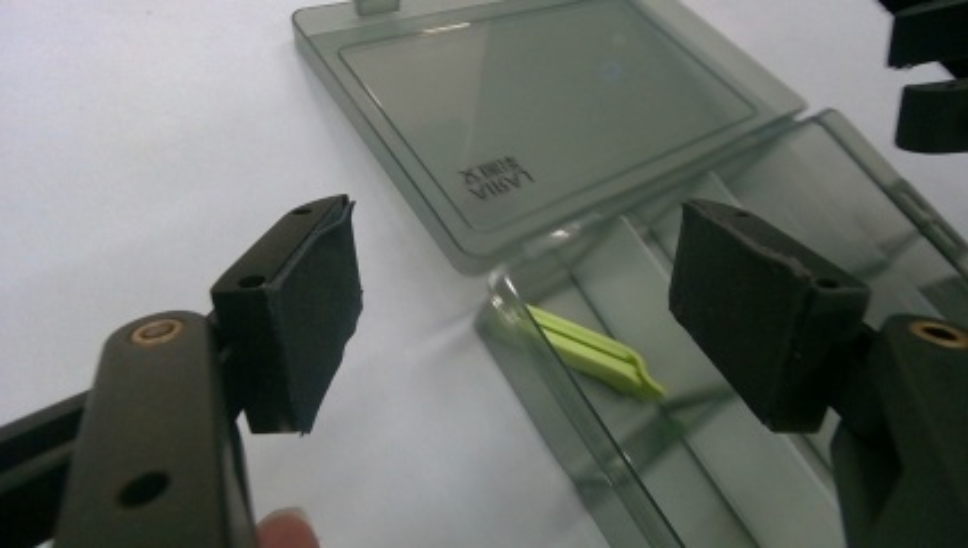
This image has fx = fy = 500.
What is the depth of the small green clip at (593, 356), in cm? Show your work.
Real size ≈ 1.4 cm
Edge pixels: (584, 374), (603, 337)
Size in the image = √((603 − 584)² + (374 − 337)²) = 42 px
Depth = focal length × real size ÷ size in the image = 500 × 1.4 ÷ 42 = 16.7 cm
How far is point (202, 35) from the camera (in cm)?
19.3
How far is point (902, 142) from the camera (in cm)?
17.1
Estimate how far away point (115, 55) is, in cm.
17.8
